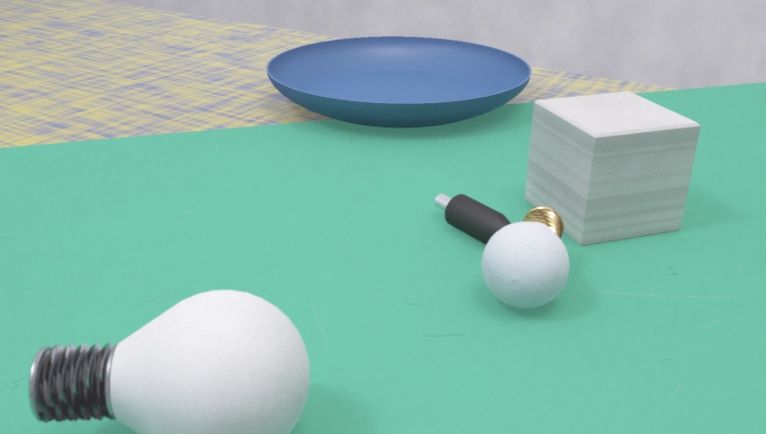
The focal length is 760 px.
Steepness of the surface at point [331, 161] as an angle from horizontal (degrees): 0 degrees
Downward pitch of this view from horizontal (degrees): 26 degrees
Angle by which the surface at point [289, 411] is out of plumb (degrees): 3 degrees
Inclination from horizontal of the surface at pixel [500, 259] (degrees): 62 degrees
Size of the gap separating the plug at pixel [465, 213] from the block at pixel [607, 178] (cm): 2cm
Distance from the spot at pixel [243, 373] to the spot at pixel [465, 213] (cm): 13cm
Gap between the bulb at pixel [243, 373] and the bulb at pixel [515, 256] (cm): 7cm
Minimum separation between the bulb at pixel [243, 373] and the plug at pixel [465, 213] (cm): 10cm
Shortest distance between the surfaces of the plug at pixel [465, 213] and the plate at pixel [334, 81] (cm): 8cm
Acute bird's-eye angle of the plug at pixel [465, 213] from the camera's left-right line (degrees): 54 degrees
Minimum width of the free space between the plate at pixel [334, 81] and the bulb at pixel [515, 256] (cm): 11cm
